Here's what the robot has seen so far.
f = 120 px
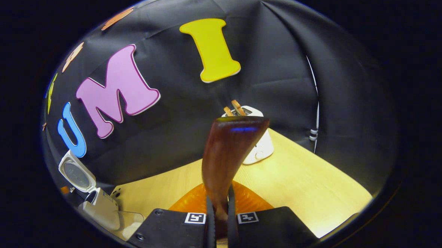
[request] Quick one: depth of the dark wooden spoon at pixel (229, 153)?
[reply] 2.7 inches
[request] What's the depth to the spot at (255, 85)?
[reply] 19.3 inches
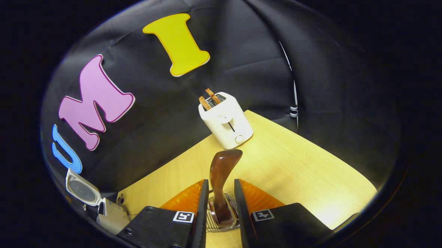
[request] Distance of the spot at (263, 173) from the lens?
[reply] 11.0 inches
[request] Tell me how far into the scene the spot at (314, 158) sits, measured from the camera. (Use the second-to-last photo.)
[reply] 10.5 inches
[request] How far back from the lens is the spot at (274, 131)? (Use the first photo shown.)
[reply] 20.6 inches
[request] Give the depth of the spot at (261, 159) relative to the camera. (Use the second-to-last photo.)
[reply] 14.7 inches
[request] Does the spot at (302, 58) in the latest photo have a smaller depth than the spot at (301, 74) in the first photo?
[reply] yes
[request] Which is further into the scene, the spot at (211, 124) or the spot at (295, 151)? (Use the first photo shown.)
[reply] the spot at (211, 124)
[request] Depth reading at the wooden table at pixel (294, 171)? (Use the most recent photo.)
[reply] 9.3 inches
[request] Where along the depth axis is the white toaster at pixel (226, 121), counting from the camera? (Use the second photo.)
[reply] 14.2 inches
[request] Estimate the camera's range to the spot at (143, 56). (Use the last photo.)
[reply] 11.5 inches
